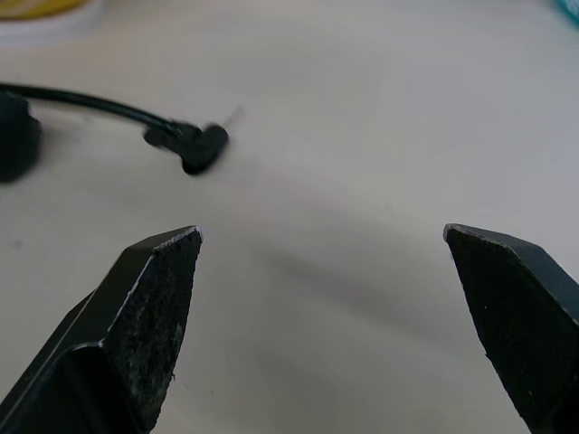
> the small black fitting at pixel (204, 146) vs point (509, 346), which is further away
the small black fitting at pixel (204, 146)
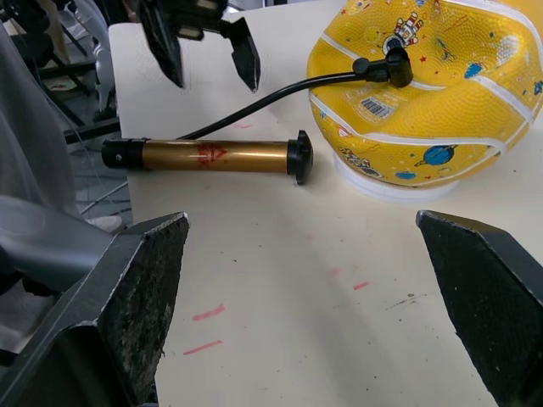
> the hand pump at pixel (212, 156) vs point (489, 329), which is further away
the hand pump at pixel (212, 156)
